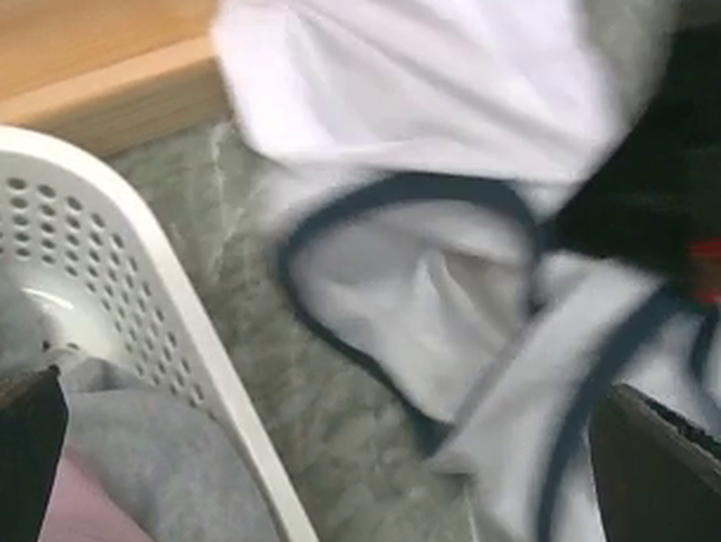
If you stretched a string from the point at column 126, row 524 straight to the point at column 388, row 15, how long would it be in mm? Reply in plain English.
Just about 276 millimeters.

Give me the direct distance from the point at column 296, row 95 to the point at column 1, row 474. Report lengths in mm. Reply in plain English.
Roughly 332 millimeters.

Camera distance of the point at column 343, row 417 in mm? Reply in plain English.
Looks like 434 millimeters.

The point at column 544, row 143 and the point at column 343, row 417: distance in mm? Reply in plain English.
I get 160 millimeters.

